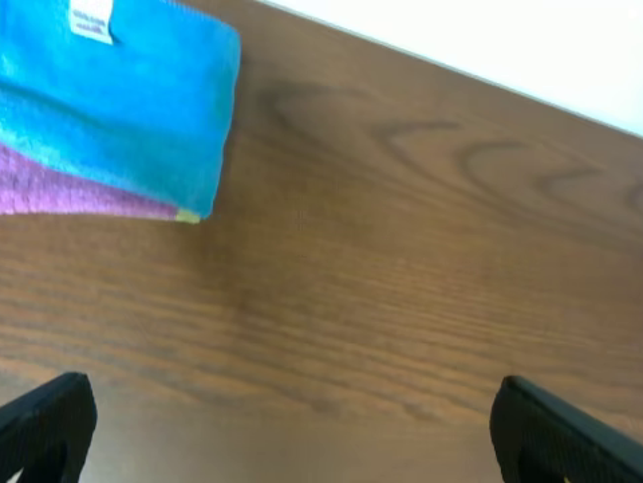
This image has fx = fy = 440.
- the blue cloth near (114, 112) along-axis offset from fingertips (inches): 7.4
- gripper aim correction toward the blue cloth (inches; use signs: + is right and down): (-4.0, -1.2)
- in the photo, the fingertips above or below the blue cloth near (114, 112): below
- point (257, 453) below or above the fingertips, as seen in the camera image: below
